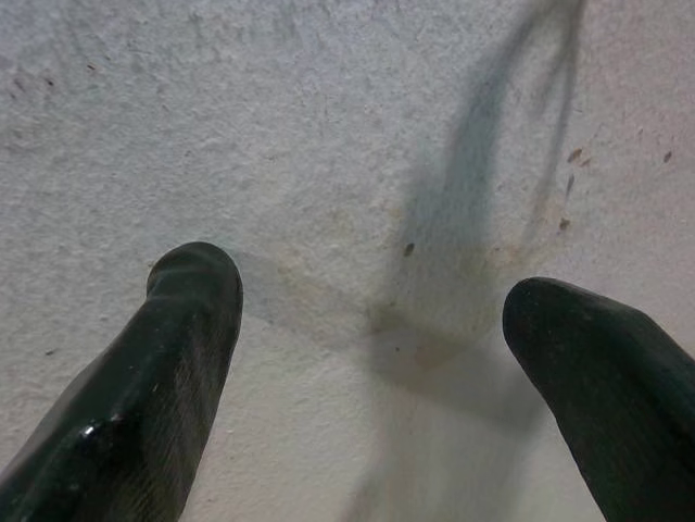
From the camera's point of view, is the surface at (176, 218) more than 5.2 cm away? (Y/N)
Y
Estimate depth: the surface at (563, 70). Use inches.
4.7 in
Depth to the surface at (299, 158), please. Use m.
0.100 m
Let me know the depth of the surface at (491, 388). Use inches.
7.0 in
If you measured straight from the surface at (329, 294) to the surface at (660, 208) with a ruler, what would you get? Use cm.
13.5 cm
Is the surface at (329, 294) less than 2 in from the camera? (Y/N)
N
